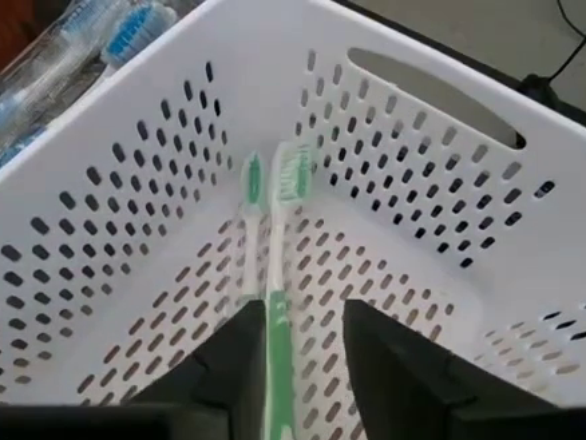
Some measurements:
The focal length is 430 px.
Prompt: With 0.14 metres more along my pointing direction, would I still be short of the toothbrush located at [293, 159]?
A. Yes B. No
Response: B.

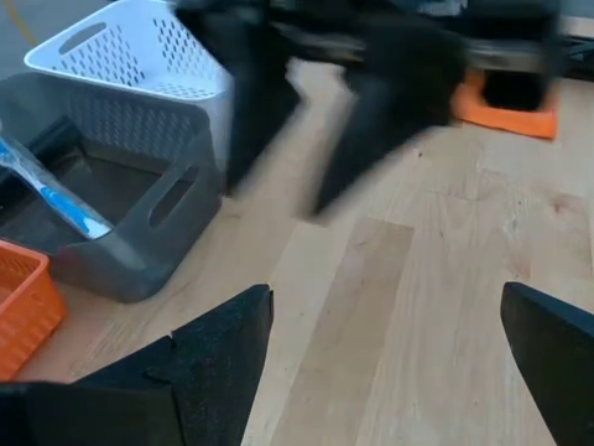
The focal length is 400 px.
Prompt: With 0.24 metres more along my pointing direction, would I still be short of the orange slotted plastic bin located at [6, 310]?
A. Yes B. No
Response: B.

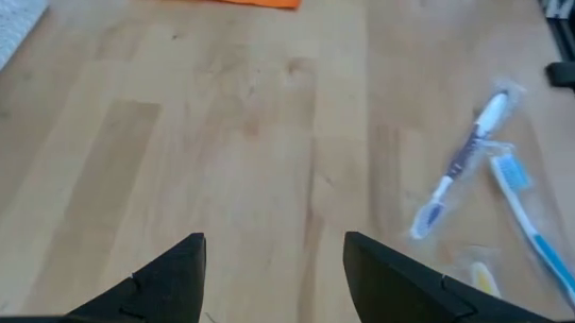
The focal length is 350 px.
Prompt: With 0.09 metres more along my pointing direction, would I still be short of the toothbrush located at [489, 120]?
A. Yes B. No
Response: A.

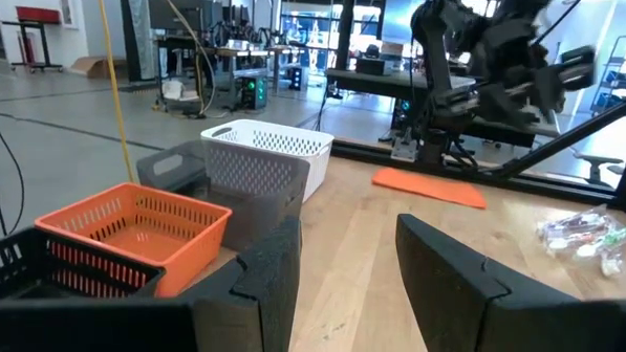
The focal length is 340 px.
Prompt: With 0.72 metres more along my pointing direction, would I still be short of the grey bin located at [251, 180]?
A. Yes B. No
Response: B.

